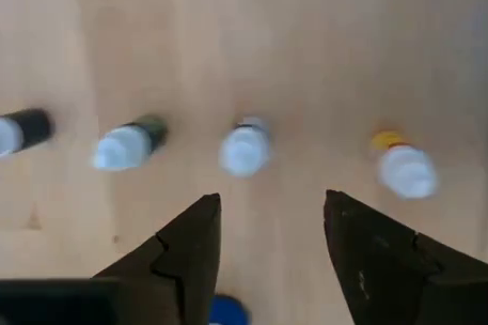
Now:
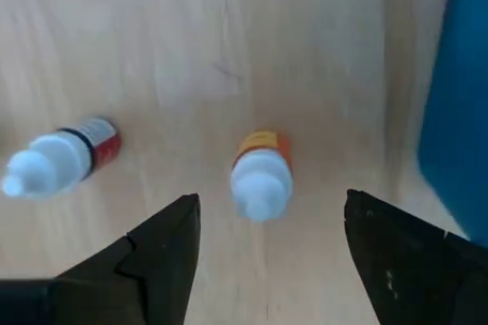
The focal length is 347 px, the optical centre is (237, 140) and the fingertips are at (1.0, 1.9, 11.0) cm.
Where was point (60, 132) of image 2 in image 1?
[244, 125]
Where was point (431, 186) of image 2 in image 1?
out of view
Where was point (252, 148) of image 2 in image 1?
[392, 144]
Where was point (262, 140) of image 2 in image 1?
[395, 139]
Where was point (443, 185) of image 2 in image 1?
out of view
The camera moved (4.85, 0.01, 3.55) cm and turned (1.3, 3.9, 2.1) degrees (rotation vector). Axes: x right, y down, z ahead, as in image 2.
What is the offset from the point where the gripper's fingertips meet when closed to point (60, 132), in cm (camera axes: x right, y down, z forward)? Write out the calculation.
In image 1: (244, 125)
Lens distortion: small
Without the rotation = (244, 125) rotated by (-1.3, -3.9, -2.1) degrees = (220, 133)
Disparity in x = 220 - 60 = 160 px
Pixels from centre = 220 - 237 = -17 px
Depth = (focal length × move right - pixels from centre × move ahead) / disparity = (347 × 4.85 - (-17) × 3.55) / 160 = (1682.95 - (-60.35)) / 160 = 1743.3 / 160 = 10.9 cm
Right of the camera = (x - centre x) × depth / focal length = (60 - 237) × 10.9 / 347 = -5.6 cm
Down from the camera = (y - centre y) × depth / focal length = (132 - 140) × 10.9 / 347 = -0.3 cm
Offset = (right, down, depth) - fingertips = (-5.6, -0.3, 10.9) - (1.0, 1.9, 11.0) = (-6.6, -2.2, -0.1) cm
Between the fingers? no
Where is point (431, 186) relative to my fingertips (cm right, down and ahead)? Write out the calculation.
In image 1: out of view, so can't triangulate
Depth ≈ 12.0 cm
Right of the camera = (x - centre x) × depth / focal length = (431 - 237) × 12.0 / 347 = 6.7 cm
Down from the camera = (y - centre y) × depth / focal length = (186 - 140) × 12.0 / 347 = 1.6 cm
Offset = (right, down, depth) - fingertips = (6.7, 1.6, 12.0) - (1.0, 1.9, 11.0) = (5.7, -0.3, 1.0) cm
Between the fingers? no
